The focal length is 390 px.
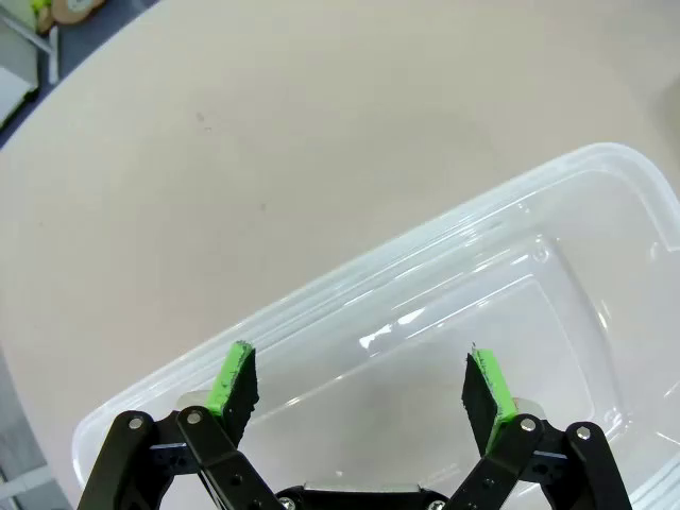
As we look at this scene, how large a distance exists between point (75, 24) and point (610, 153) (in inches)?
73.12

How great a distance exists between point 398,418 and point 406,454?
2.6 centimetres

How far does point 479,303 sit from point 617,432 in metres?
0.150

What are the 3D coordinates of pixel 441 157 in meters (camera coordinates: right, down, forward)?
(0.067, -0.068, 0.242)

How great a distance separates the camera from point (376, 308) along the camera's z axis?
0.784ft

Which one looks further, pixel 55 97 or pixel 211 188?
pixel 55 97

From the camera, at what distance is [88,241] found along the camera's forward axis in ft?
0.903

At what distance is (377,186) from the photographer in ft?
0.806

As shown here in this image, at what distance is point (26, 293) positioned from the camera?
0.930 ft

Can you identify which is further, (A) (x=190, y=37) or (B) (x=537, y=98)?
(A) (x=190, y=37)

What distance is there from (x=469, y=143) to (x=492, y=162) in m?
0.020

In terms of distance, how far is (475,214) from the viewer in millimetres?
235

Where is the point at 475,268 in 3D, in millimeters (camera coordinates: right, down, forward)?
(85, 5, 233)

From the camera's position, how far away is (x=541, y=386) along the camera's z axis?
21.9 cm

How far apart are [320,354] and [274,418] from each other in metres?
0.055

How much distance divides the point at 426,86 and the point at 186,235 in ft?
0.659

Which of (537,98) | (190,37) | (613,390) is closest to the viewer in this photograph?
(613,390)

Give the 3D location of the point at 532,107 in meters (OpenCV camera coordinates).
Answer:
(0.137, -0.109, 0.235)

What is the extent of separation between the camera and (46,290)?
0.279m

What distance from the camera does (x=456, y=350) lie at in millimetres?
230

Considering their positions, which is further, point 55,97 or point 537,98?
point 55,97

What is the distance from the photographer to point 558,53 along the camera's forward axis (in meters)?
0.236

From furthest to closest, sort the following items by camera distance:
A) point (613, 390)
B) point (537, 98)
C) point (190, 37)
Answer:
point (190, 37) > point (537, 98) > point (613, 390)
